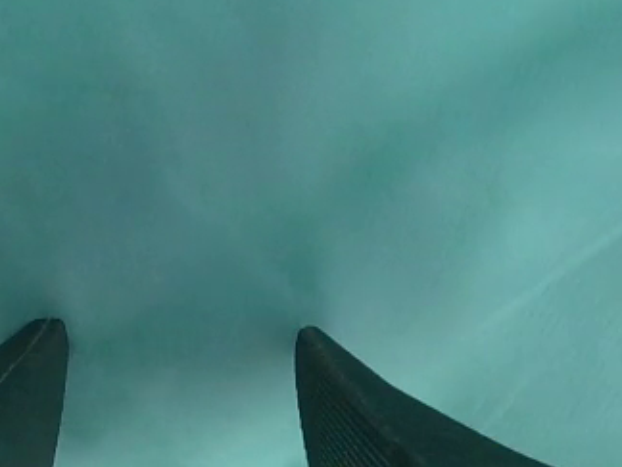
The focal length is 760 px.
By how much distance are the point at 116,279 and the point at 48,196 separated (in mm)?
23

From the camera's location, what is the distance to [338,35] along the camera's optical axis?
0.512 ft

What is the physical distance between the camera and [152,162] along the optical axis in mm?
155

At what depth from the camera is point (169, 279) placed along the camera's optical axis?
0.16 m

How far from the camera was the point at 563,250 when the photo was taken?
18.3 cm

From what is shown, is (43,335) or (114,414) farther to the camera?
(114,414)

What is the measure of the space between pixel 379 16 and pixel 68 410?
0.11 meters

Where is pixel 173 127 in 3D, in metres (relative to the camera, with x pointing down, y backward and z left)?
(-0.022, -0.153, 0.028)

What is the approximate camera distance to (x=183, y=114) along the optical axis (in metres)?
0.15

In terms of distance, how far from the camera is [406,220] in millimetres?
171

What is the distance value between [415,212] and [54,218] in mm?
78

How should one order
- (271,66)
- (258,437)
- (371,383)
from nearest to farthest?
1. (371,383)
2. (271,66)
3. (258,437)

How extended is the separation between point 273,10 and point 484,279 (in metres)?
0.08

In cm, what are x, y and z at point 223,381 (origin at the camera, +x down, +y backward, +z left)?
(3.4, -17.4, 2.0)

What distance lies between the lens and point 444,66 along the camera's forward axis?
0.532ft

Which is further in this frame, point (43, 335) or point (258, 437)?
point (258, 437)

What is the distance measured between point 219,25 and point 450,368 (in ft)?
0.31

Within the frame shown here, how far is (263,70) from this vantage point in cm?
15.4

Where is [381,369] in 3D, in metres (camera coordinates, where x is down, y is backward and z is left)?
(0.032, -0.181, -0.016)

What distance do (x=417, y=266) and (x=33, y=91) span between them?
9.1cm

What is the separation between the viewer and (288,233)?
0.17 metres

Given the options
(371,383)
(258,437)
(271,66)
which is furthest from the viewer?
(258,437)

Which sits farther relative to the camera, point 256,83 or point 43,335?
point 256,83
